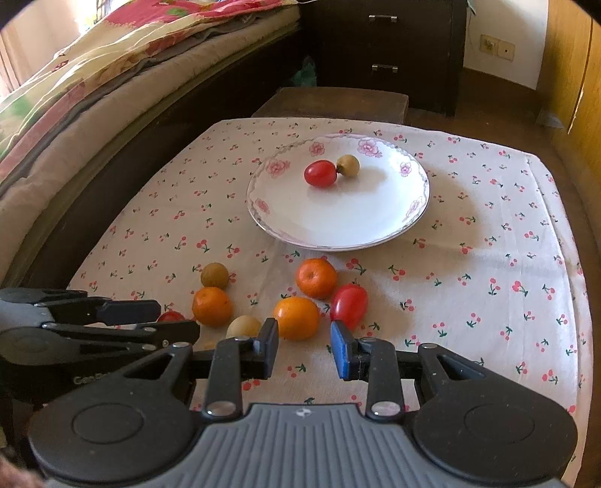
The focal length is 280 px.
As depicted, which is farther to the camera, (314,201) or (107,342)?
(314,201)

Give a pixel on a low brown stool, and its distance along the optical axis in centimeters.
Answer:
(331, 101), 46.1 centimeters

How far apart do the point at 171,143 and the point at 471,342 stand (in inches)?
20.49

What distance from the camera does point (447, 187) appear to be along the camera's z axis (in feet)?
0.948

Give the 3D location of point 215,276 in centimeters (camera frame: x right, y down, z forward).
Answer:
(-7.8, 1.4, 24.2)

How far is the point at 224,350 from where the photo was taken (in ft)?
0.285

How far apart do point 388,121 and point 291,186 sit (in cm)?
22.7

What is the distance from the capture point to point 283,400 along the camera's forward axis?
18.9 centimetres

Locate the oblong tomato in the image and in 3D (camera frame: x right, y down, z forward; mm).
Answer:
[348, 306], at (34, 33, 203)

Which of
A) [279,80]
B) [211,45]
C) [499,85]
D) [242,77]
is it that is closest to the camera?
[211,45]

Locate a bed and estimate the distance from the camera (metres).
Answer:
[94, 94], 0.282 metres

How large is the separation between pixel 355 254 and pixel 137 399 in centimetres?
22.1

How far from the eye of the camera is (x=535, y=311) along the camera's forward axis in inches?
7.31

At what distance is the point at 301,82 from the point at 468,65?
0.796 meters

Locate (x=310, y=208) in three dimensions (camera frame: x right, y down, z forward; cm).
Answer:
(0.8, -5.5, 29.0)

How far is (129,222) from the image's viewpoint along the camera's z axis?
327 millimetres

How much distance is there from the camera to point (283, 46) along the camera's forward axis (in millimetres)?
668

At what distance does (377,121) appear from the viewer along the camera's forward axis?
15.84 inches

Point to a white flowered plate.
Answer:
[338,222]

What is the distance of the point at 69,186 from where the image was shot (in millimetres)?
287

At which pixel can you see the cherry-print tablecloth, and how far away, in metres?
[470, 300], 0.209 metres

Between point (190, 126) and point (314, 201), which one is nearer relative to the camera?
point (314, 201)
